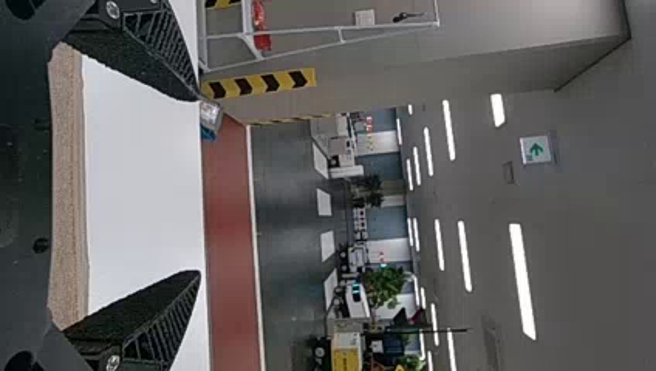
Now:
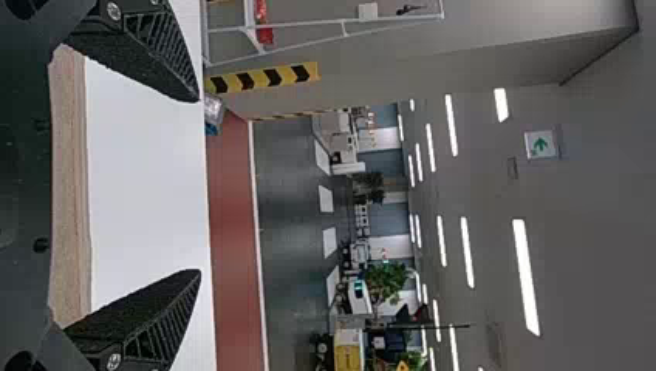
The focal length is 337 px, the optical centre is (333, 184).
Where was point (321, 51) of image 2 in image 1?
[318, 58]
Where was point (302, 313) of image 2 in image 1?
[300, 316]
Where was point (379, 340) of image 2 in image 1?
[377, 344]
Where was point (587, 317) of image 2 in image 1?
[582, 322]
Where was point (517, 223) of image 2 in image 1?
[514, 227]
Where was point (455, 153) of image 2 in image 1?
[453, 158]
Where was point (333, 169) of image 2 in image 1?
[331, 172]
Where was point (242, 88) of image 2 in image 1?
[240, 93]
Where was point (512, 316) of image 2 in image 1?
[509, 320]
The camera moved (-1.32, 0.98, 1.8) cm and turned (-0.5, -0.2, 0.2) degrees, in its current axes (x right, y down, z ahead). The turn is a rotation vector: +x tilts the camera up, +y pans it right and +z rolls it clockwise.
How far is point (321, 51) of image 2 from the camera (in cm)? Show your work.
In image 1: (318, 58)
Lens distortion: small
Without the rotation = (318, 58) rotated by (0.5, 0.2, -0.2) degrees = (319, 55)
Shift in y = 55 - 51 = 4 px, too small to triangulate
Depth by eye ~ 217.3 cm
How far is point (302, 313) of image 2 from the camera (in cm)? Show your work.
In image 1: (300, 316)
Lens distortion: small
Without the rotation = (300, 316) rotated by (0.5, 0.2, -0.2) degrees = (302, 313)
Shift in x = 302 - 302 = 0 px, too small to triangulate
Depth by eye ~ 465.9 cm
